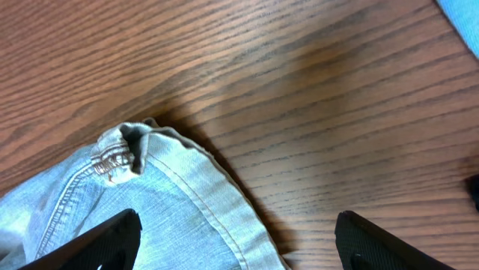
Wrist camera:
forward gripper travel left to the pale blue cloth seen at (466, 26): 5.7 cm.
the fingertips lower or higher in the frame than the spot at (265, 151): Lower.
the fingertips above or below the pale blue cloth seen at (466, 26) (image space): Below.
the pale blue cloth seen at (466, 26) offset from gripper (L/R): 11.1 cm right.
